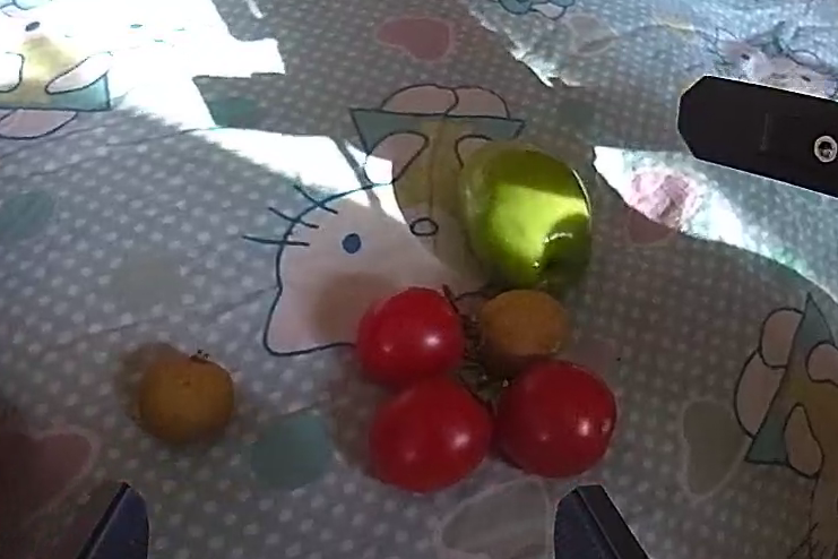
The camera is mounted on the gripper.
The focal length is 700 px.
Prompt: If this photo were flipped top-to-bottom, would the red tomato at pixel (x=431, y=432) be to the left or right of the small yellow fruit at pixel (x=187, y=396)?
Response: right

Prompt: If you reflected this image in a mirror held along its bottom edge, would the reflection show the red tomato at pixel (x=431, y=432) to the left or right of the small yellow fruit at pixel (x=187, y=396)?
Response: right

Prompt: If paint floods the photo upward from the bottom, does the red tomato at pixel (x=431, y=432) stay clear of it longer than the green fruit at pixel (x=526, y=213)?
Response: no

